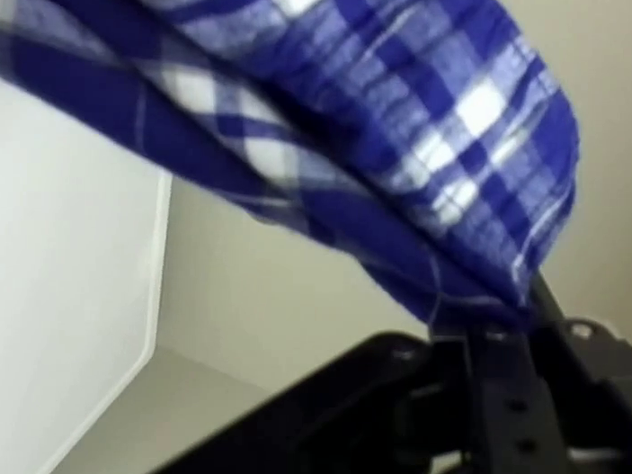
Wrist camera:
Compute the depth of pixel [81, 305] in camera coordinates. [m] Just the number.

0.975

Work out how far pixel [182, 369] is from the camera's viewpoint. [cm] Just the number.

130.0

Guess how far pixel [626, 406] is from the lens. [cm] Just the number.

9.3

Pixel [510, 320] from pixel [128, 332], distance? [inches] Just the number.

44.5

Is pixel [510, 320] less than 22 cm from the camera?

yep

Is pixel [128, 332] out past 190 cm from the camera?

nope

